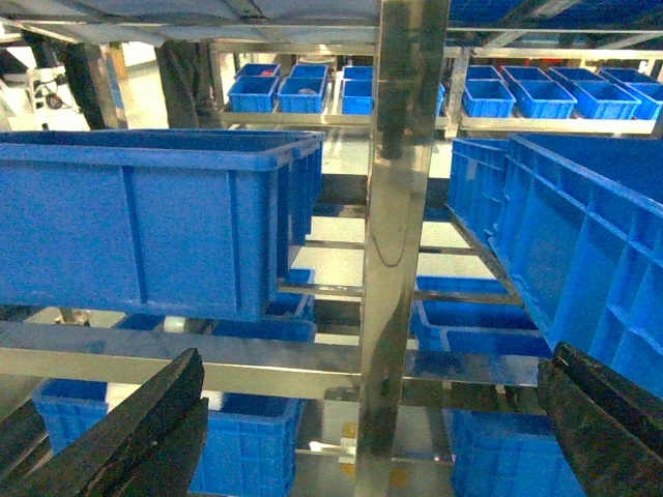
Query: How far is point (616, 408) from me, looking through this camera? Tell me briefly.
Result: 7.8 centimetres, roughly.
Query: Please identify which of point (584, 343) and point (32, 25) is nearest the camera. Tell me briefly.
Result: It's point (584, 343).
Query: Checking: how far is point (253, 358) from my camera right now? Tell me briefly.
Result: About 40.1 centimetres from the camera.
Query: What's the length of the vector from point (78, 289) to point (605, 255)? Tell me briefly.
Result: About 50.7 centimetres apart.
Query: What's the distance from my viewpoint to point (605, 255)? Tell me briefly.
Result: Close to 32.7 centimetres.
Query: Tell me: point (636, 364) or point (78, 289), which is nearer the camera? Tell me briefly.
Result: point (636, 364)
